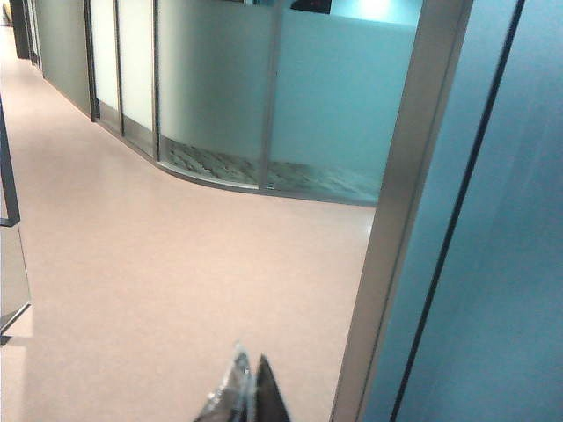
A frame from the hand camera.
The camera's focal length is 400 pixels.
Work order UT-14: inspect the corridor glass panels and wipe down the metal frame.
Q: How far into the scene is the surface at (79, 31), counting from the camera in feet? Digits only.
A: 9.8
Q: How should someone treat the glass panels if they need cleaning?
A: Wipe them gently with a soft, non-abrasive cloth.
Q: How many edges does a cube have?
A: Twelve edges
Q: Estimate how far from the lens the pale corridor floor at (176, 289) is. (in feet) Digits only.
A: 4.8
Q: How much distance separates the camera from the surface at (193, 112) in feet? Digits only.
A: 8.1
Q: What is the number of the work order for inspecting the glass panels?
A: UT-14
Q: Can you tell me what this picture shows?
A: It shows an indoor corridor with a pale pinkish floor, a wall of frosted glass panels, and a metal frame beside a bluish panel on the right, with the tip of a gripper at the bottom.
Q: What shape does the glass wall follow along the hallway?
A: It follows a smooth curve.
